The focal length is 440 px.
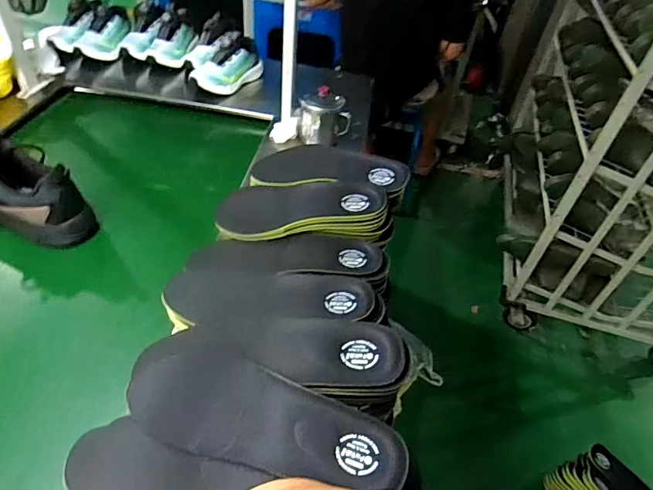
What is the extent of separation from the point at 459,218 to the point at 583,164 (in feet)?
2.82

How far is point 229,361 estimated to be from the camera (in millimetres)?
505

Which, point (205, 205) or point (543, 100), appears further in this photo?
point (543, 100)

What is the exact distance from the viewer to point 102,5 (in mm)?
1225

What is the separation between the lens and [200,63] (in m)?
1.15

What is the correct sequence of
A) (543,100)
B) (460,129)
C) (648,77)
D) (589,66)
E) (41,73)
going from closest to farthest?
(648,77), (41,73), (589,66), (543,100), (460,129)

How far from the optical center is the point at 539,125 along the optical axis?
175.5cm

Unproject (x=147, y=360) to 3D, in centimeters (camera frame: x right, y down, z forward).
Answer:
(-21.5, 13.9, 52.7)

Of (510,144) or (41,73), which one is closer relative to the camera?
(41,73)

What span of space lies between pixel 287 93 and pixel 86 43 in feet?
1.98

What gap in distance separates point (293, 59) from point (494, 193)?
5.543ft

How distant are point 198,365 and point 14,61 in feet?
3.17

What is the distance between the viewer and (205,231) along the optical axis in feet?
2.70

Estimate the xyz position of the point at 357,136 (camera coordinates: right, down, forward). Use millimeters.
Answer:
(79, -281, 1146)

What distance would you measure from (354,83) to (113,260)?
0.83 m

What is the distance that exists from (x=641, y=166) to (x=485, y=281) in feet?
2.25

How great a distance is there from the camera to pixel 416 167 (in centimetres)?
217.2

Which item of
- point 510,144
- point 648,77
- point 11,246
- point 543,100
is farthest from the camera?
point 510,144

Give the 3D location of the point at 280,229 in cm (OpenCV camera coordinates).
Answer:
(-7.3, -2.4, 69.3)

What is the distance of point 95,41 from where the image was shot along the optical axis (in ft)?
3.91

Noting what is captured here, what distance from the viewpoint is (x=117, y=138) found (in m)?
1.06

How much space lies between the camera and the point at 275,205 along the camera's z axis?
718mm

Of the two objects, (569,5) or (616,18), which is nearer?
(616,18)
